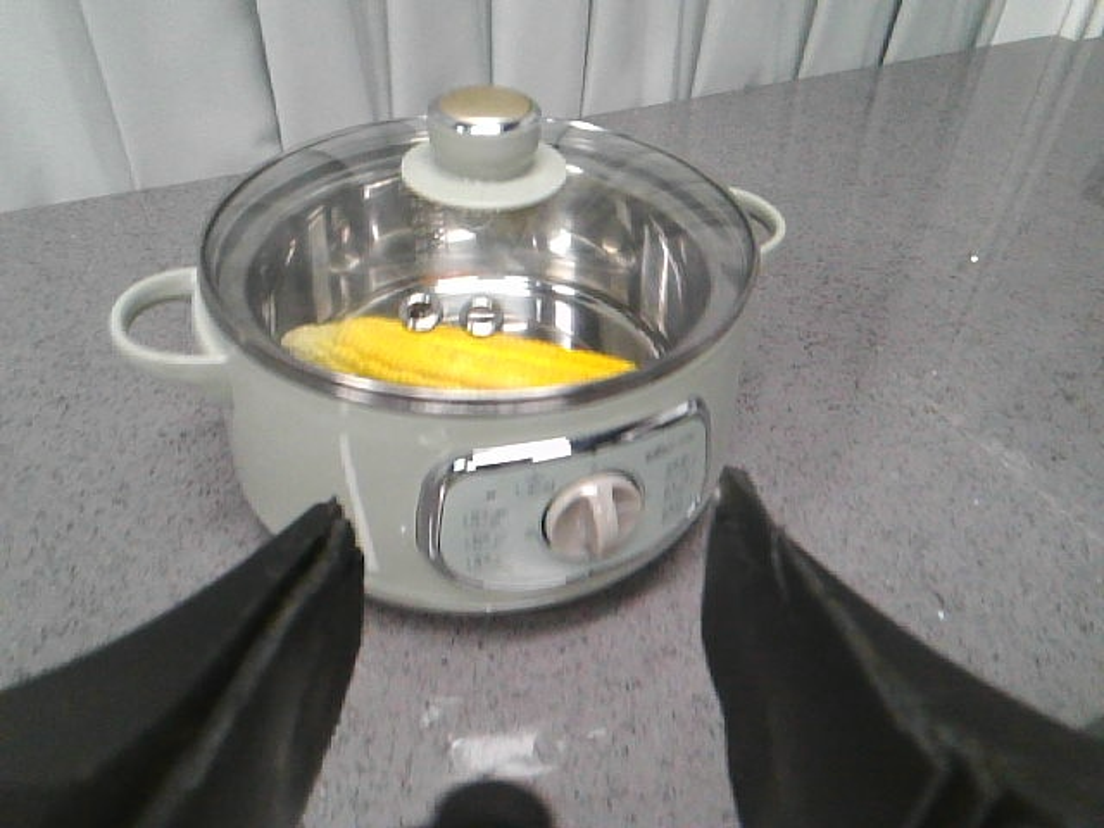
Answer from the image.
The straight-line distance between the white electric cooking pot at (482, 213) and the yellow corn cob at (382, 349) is 0.09m.
